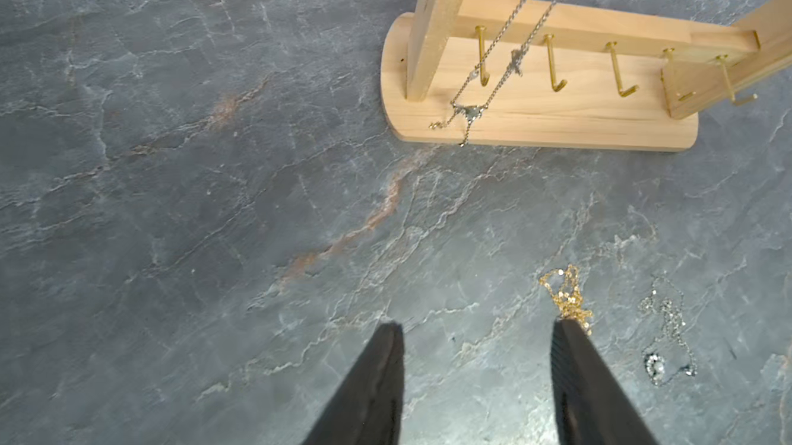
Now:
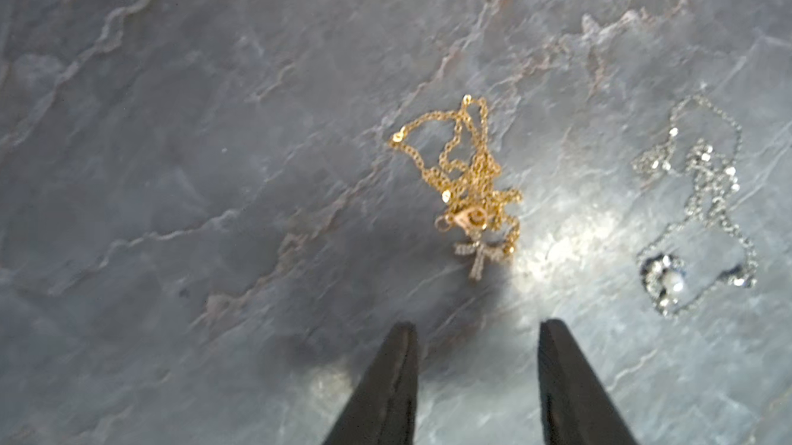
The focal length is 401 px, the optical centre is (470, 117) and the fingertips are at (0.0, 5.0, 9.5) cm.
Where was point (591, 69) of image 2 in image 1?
[618, 258]
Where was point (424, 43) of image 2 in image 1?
[553, 239]
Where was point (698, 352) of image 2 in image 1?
[673, 410]
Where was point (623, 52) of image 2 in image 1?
[631, 252]
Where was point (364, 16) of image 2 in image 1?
[532, 225]
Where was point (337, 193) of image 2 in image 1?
[517, 301]
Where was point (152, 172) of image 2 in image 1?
[445, 281]
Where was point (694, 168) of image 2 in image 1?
[664, 311]
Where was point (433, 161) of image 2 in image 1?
[556, 291]
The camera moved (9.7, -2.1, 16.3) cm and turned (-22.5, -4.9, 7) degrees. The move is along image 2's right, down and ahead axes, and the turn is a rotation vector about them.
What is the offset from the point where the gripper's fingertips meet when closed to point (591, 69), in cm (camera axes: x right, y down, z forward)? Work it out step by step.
In image 1: (618, 258)
Lens distortion: small
With the camera's turn undone = (618, 258) rotated by (22.5, 4.9, -7) degrees = (657, 77)
Disparity in x = 657 - 591 = 66 px
Pixels from centre = 657 - 470 = 187 px
Depth = (focal length × move right - pixels from centre × move ahead) / disparity = (401 × 9.7 - 187 × 16.3) / 66 = (3889.7 - 3048.1) / 66 = 841.6 / 66 = 12.8 cm
Right of the camera = (x - centre x) × depth / focal length = (591 - 470) × 12.8 / 401 = 3.9 cm
Down from the camera = (y - centre y) × depth / focal length = (69 - 117) × 12.8 / 401 = -1.5 cm
Offset = (right, down, depth) - fingertips = (3.9, -1.5, 12.8) - (0.0, 5.0, 9.5) = (3.9, -6.5, 3.3) cm
Between the fingers? no
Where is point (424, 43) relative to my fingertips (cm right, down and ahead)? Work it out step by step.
In image 1: (553, 239)
Lens distortion: small
With the camera's turn undone = (553, 239) rotated by (22.5, 4.9, -7) degrees = (591, 66)
Disparity in x = 591 - 424 = 167 px
Pixels from centre = 591 - 470 = 121 px
Depth = (focal length × move right - pixels from centre × move ahead) / disparity = (401 × 9.7 - 121 × 16.3) / 167 = (3889.7 - 1972.3) / 167 = 1917.4 / 167 = 11.5 cm
Right of the camera = (x - centre x) × depth / focal length = (424 - 470) × 11.5 / 401 = -1.3 cm
Down from the camera = (y - centre y) × depth / focal length = (43 - 117) × 11.5 / 401 = -2.1 cm
Offset = (right, down, depth) - fingertips = (-1.3, -2.1, 11.5) - (0.0, 5.0, 9.5) = (-1.3, -7.1, 2.0) cm
Between the fingers? no
